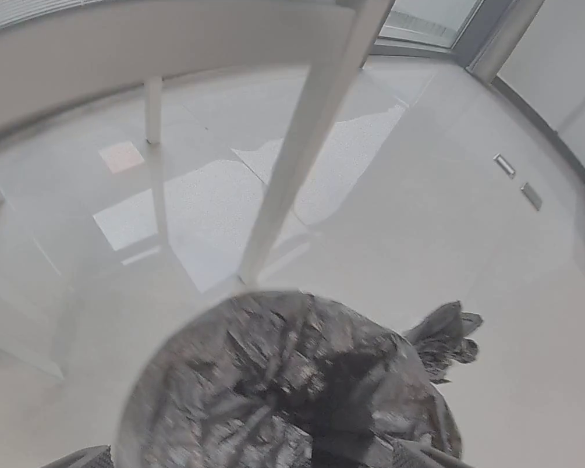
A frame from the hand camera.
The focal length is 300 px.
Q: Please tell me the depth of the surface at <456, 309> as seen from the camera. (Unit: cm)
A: 35.7
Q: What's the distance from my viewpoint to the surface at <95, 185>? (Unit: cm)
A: 49.0
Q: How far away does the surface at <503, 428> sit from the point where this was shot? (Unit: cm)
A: 47.0
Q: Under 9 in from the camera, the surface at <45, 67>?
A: yes
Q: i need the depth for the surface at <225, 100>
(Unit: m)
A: 0.777
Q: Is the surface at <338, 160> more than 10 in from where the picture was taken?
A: yes
